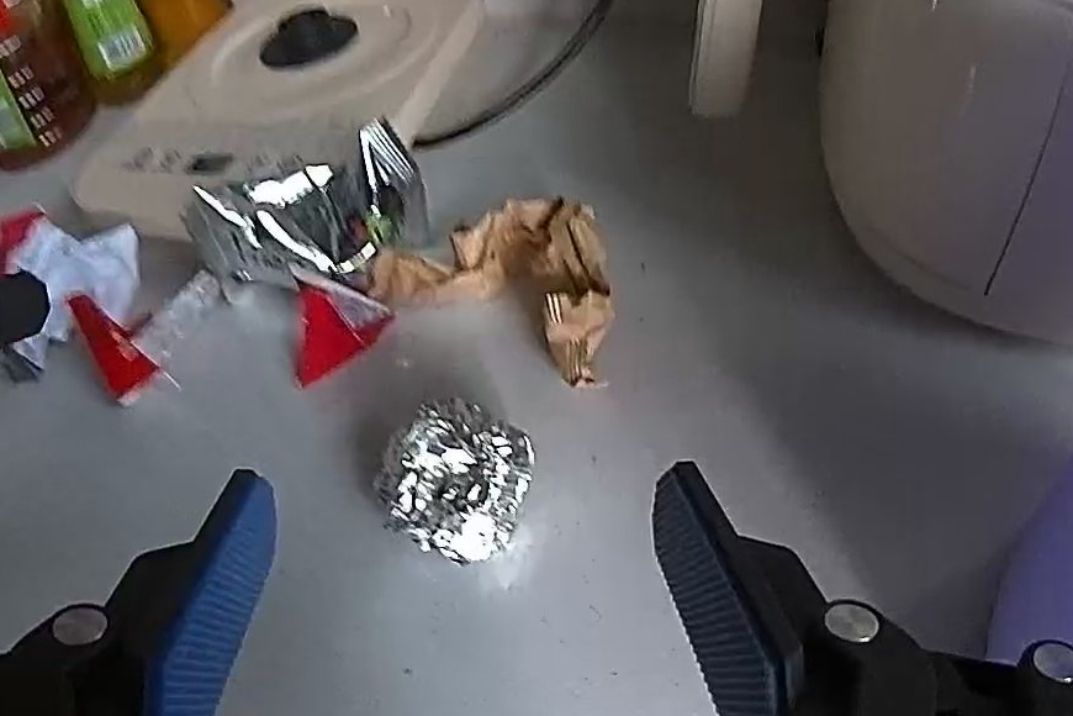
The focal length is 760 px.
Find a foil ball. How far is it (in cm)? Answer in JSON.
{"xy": [450, 483], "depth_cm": 20.3}
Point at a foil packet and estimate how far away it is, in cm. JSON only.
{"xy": [327, 205], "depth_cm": 26.7}
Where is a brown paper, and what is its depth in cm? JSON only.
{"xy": [546, 243], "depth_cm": 27.3}
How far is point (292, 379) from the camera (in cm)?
27.8
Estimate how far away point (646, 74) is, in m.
0.381
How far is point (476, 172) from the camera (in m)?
0.344
